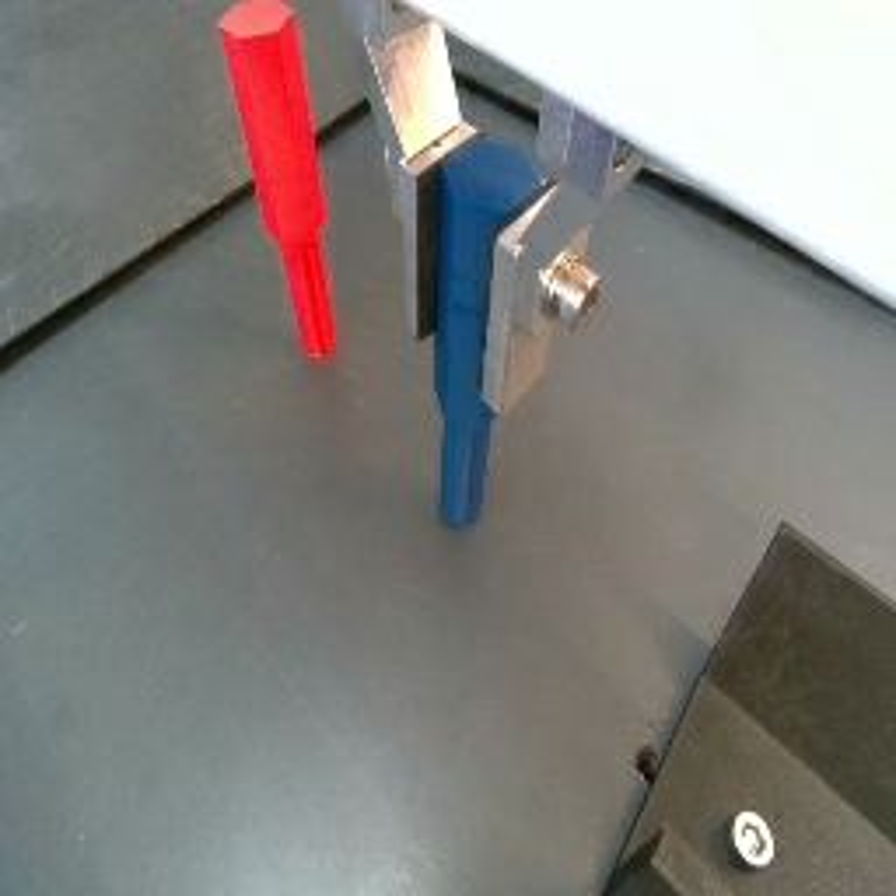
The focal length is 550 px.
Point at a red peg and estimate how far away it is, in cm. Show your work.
Position in the image: (281, 176)
Opposite edges: (257, 185), (315, 172)
Apparent size = sqrt((315 - 257)^2 + (185 - 172)^2) = 59 px
Actual size: about 2.0 cm
Depth = focal length * actual size / apparent size = 550 * 2.0 / 59 = 18.6 cm
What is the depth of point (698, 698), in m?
0.16
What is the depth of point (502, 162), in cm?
13.6
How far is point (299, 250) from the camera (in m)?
0.20
